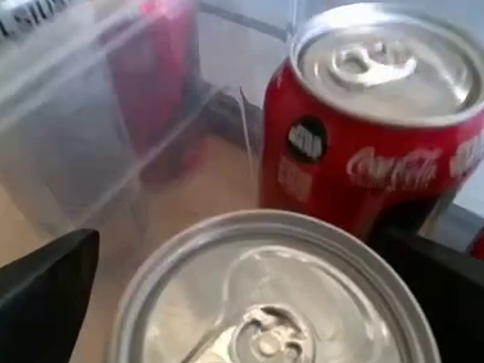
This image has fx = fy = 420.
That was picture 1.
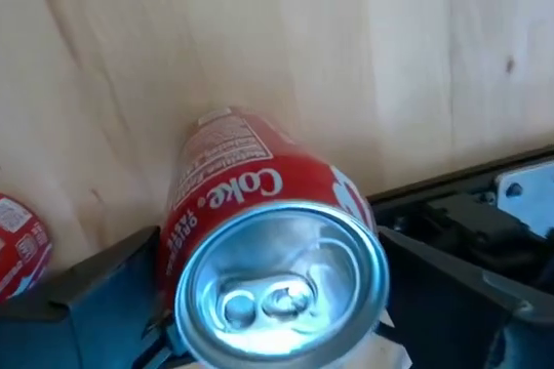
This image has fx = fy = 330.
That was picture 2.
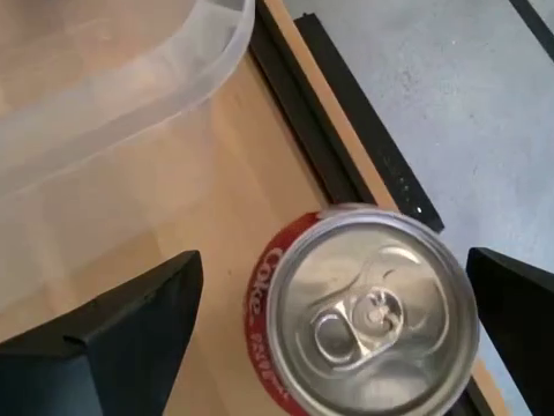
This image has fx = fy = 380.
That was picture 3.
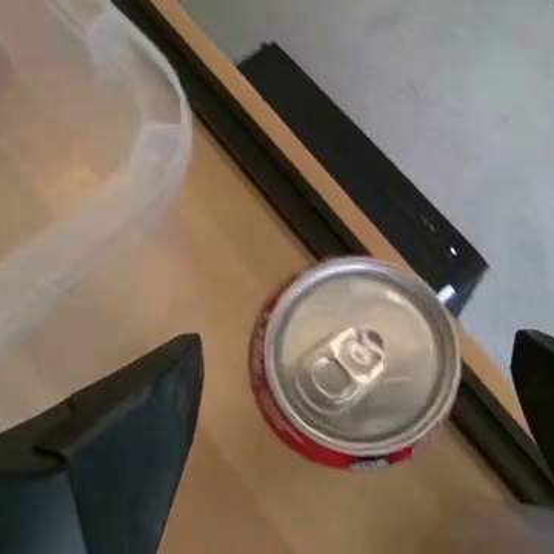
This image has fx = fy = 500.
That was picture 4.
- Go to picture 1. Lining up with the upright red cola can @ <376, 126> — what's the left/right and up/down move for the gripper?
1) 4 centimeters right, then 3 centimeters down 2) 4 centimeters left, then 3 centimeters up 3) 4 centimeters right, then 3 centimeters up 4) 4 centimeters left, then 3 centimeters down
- 3
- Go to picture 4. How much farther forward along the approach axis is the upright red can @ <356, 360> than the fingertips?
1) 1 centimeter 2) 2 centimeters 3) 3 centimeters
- 3
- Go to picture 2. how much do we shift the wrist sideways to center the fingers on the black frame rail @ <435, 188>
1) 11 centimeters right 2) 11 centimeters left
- 1
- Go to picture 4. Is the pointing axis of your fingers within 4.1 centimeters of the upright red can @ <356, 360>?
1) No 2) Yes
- 2
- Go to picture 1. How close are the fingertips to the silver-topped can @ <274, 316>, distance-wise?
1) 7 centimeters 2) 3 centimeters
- 2
